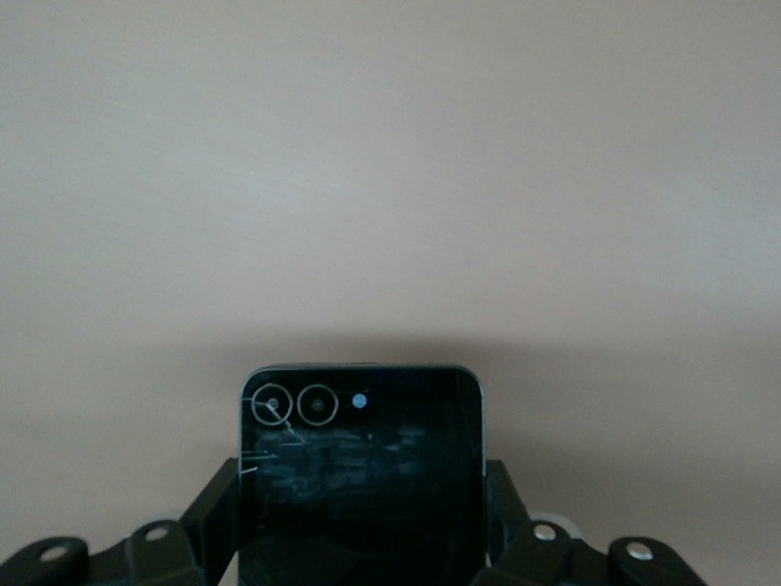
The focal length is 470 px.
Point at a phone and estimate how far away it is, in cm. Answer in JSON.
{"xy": [361, 460], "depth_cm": 13.8}
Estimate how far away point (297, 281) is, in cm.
22.7
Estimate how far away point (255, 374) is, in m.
0.14
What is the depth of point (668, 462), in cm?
24.5
